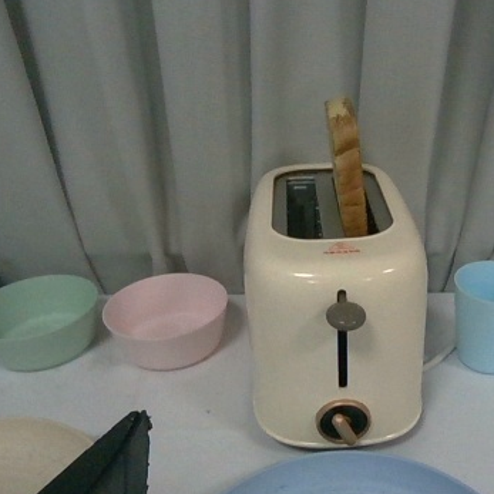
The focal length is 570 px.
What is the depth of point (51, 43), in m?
0.463
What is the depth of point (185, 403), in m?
0.474
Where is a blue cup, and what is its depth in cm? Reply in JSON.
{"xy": [490, 315], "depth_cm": 45.7}
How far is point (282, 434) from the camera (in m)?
0.409
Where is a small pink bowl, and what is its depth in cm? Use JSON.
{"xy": [164, 319], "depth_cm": 57.2}
